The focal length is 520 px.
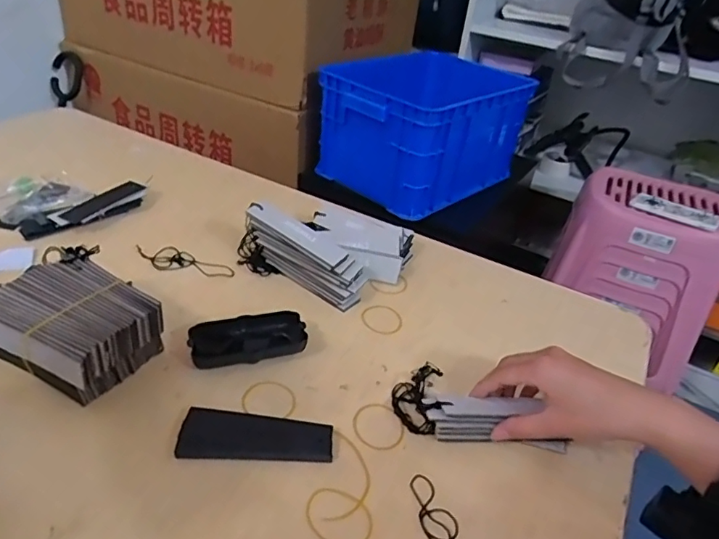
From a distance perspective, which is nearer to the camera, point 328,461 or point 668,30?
point 328,461

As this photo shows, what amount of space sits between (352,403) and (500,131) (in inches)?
31.75

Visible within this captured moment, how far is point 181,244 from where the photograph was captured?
665 millimetres

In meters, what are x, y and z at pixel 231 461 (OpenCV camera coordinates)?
(-0.102, 0.153, 0.414)

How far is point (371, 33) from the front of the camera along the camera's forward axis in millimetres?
1239

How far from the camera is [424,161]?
3.108 ft

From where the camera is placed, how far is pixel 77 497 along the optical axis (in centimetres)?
38.3

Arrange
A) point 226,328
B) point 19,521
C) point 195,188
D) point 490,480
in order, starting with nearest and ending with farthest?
point 19,521 → point 490,480 → point 226,328 → point 195,188

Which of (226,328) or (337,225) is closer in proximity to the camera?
(226,328)

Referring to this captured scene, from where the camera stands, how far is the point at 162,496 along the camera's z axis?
38.7 cm

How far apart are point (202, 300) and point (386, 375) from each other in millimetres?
228

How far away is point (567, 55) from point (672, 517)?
1227mm

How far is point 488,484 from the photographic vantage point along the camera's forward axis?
16.69 inches

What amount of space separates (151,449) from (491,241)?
1309 mm

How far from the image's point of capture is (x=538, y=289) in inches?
25.48

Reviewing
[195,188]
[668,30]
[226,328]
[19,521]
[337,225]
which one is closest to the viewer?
[19,521]

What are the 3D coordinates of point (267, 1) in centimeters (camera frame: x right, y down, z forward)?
(-18.7, -54.2, 105.1)

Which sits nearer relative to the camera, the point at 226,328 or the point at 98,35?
the point at 226,328

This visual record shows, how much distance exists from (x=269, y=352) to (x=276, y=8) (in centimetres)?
82.2

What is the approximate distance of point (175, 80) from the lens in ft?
4.075

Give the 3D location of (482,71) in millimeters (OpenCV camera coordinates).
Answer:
(265, -428, 1125)

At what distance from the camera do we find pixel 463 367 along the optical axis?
1.771 feet

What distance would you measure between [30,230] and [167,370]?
31.7 cm
